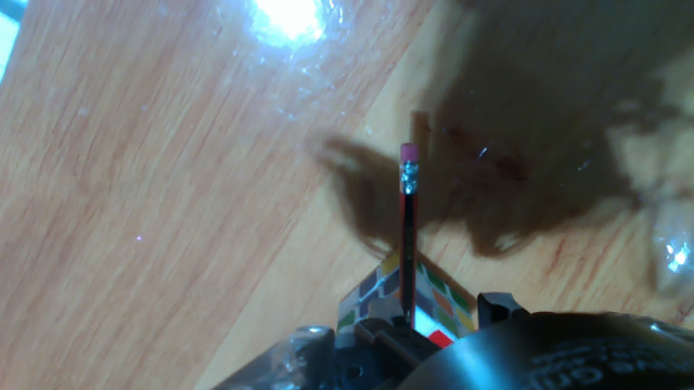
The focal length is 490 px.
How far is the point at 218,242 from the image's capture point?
280 millimetres

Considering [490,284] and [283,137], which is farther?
[490,284]

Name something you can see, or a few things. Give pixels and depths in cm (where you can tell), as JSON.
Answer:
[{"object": "pen", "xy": [409, 234], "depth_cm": 21.9}, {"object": "cube", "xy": [381, 289]}]

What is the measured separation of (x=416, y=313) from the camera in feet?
0.766

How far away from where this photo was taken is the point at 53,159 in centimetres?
26.1

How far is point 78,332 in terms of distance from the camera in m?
0.306

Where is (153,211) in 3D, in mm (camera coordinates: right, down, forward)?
(-111, 7, 273)

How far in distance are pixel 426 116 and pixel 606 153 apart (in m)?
0.097

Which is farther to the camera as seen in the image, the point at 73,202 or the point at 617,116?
the point at 73,202

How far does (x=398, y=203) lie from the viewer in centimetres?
27.0

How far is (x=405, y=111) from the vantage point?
0.818ft

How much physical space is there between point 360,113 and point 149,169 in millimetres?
117

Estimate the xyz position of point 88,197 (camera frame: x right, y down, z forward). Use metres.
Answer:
(-0.145, 0.000, 0.269)

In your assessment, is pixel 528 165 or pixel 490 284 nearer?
pixel 528 165

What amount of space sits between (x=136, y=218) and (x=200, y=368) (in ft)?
0.361

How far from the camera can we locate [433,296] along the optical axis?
258 millimetres

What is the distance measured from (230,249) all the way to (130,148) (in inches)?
2.99

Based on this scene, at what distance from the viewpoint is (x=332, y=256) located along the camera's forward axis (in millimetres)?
284
